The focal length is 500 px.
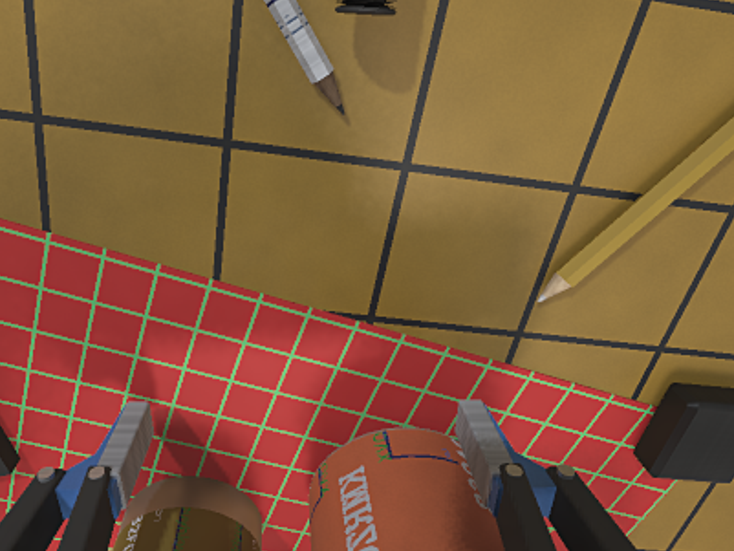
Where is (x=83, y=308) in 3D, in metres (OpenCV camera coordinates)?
(-0.099, 0.012, 0.162)

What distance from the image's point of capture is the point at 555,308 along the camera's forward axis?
7.55 inches

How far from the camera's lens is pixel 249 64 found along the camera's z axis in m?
0.138

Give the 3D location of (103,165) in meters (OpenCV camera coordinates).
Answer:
(-0.081, -0.034, 0.143)

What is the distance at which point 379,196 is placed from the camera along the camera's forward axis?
0.162m

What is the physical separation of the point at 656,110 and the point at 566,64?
0.033m

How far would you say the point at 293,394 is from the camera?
192 mm

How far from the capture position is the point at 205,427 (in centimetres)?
19.3

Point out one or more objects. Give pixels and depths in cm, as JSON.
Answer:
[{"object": "pencil", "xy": [670, 185], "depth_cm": 16.8}, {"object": "plug", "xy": [707, 432], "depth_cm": 20.8}]

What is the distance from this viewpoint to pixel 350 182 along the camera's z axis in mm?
158

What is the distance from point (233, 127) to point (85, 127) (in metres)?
0.044

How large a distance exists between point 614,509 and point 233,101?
239 mm

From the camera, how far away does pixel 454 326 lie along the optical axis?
0.621 ft

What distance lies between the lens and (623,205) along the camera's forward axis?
177 mm

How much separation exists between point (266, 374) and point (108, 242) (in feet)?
0.242
